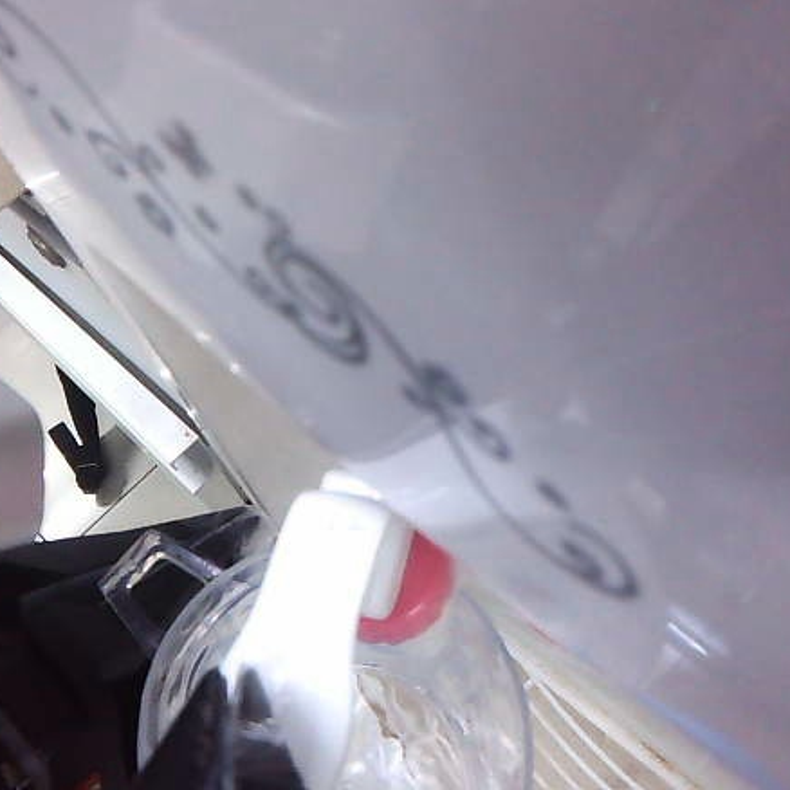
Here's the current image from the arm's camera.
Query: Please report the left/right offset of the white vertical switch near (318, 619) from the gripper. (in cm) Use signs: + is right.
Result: 1.1
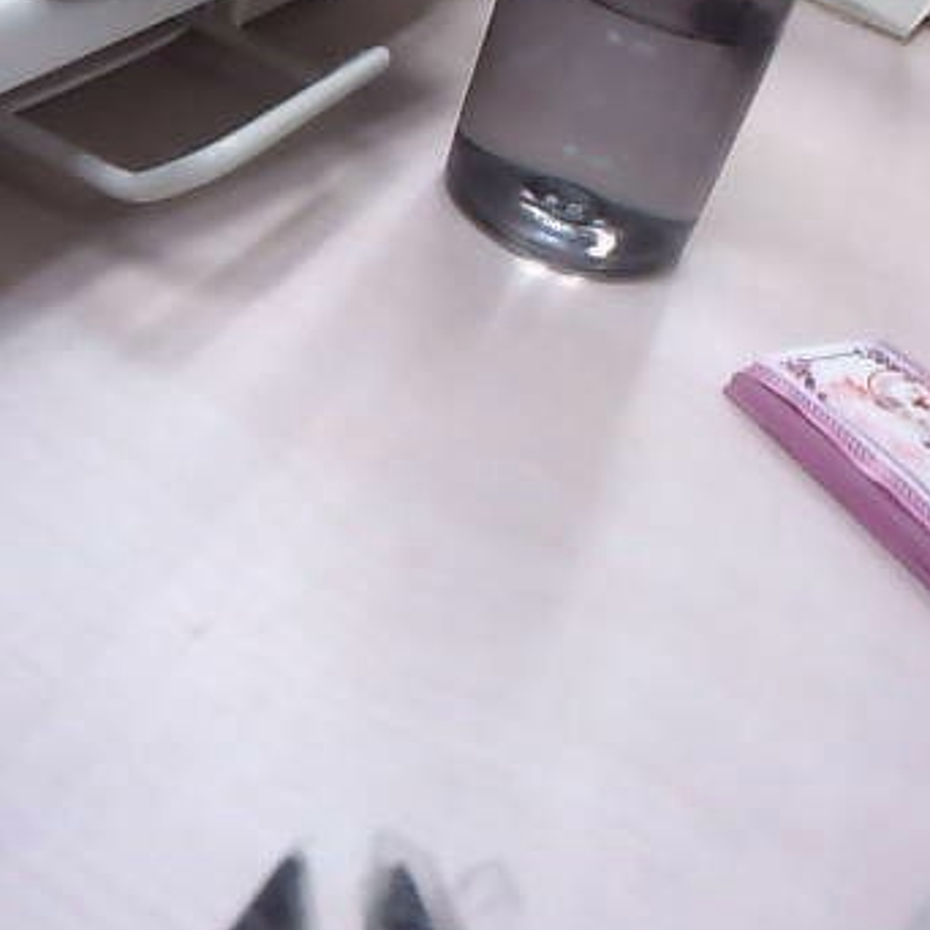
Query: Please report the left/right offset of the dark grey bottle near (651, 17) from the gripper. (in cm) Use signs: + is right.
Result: 5.2
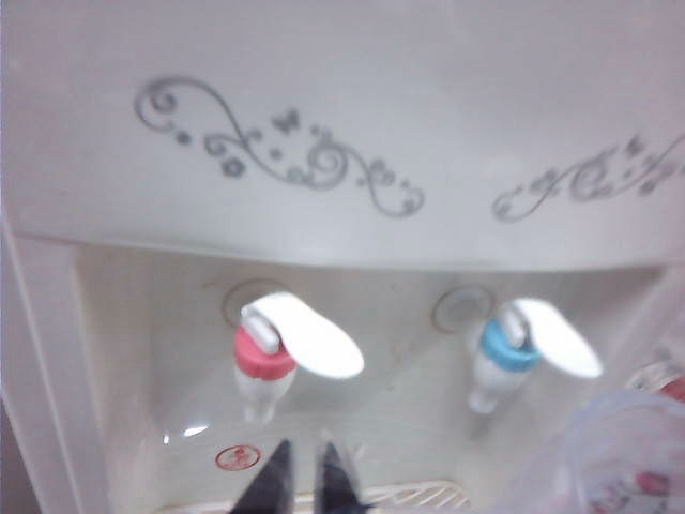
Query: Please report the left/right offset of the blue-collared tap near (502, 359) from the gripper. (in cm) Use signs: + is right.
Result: 7.1
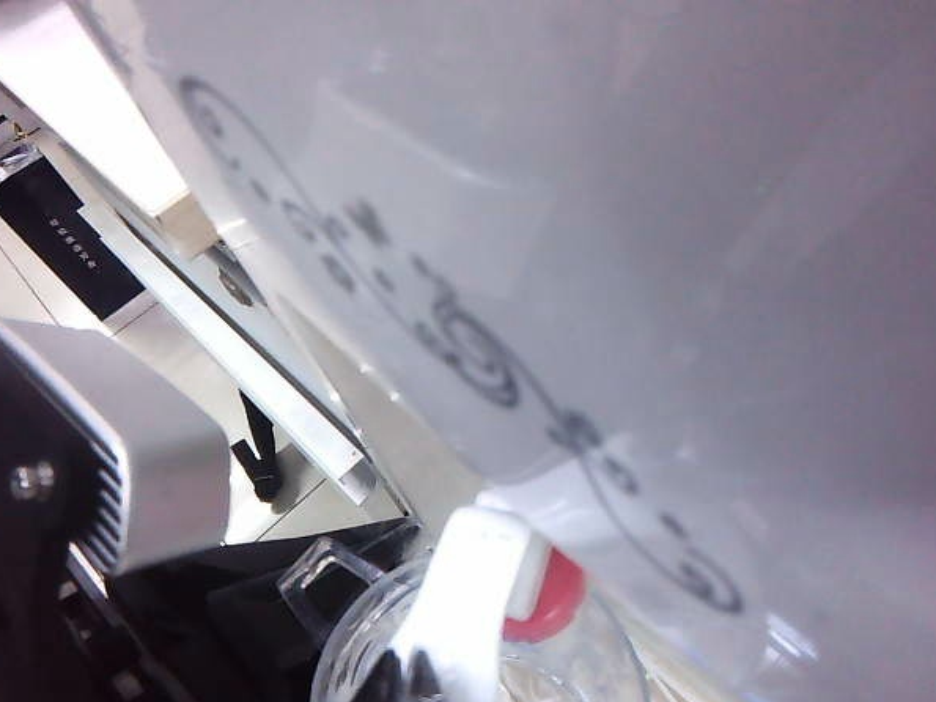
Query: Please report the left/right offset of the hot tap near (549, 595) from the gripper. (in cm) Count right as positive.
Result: 2.4
